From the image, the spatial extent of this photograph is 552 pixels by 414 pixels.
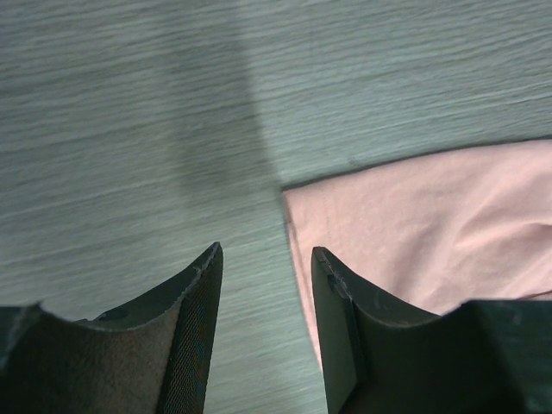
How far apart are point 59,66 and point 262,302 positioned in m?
0.16

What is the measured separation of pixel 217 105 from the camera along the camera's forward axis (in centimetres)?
15.8

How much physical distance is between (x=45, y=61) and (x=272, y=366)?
0.705 ft

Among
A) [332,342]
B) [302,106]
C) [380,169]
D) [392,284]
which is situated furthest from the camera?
[392,284]

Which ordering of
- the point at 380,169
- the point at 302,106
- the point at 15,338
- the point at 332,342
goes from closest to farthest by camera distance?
1. the point at 15,338
2. the point at 332,342
3. the point at 302,106
4. the point at 380,169

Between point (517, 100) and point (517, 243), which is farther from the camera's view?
point (517, 243)

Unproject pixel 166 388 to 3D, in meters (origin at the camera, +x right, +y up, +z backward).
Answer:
(-0.022, -0.035, -0.066)

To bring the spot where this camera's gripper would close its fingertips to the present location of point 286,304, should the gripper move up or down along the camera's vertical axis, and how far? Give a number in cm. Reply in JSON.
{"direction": "down", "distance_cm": 4.1}

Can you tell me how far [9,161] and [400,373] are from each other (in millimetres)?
176

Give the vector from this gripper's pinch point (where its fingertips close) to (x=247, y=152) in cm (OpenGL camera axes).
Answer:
(-1.1, 4.6, -2.0)

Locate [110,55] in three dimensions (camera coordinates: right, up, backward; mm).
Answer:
(-70, 65, -141)

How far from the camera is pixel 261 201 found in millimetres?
181

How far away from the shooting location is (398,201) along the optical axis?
7.71 inches

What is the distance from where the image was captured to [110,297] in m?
0.19

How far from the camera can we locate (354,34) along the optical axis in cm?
15.6

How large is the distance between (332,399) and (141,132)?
0.13 m

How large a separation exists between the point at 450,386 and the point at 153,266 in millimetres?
169

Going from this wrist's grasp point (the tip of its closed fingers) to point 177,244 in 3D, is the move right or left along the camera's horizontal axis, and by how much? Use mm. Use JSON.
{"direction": "left", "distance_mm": 50}

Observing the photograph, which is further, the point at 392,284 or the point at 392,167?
the point at 392,284

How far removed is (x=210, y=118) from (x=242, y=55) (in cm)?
3.2

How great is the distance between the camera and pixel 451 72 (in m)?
0.17

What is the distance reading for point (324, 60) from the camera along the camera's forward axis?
15.9cm

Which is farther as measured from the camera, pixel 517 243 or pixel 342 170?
pixel 517 243

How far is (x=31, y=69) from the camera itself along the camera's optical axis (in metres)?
0.14

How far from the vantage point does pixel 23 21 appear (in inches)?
5.17

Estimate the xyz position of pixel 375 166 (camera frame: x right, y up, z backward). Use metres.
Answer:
(0.054, 0.024, -0.186)

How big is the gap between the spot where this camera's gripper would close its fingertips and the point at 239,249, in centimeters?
4.5
